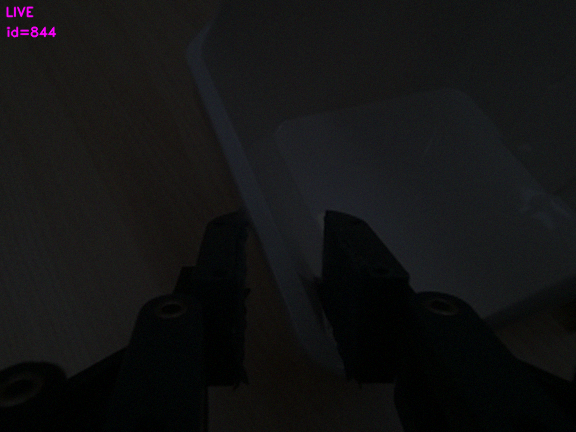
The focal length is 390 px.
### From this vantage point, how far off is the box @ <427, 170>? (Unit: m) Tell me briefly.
It's 0.201m away.

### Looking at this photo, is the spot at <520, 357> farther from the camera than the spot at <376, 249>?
Yes.

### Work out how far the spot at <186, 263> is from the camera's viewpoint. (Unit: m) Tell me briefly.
Roughly 0.154m from the viewpoint.

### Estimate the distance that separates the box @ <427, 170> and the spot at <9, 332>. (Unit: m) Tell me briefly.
My estimate is 0.193m.

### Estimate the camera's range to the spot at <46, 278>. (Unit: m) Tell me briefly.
0.141m.

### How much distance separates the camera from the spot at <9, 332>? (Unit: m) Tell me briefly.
The depth is 0.129m.

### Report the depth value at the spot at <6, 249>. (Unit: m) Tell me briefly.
Somewhere near 0.144m.

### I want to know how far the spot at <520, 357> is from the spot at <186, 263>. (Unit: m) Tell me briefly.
Close to 0.133m.

